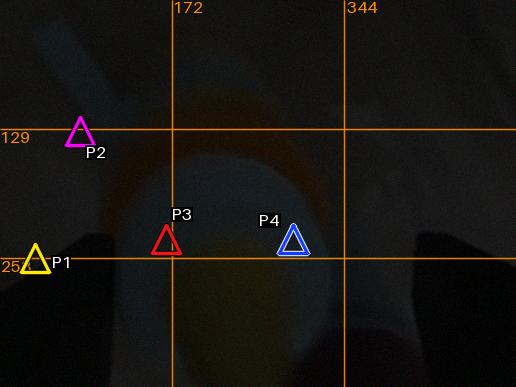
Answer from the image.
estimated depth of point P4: 10.0 cm.
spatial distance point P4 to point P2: 10.2 cm.
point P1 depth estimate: 19.7 cm.
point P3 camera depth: 9.8 cm.
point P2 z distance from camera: 18.7 cm.
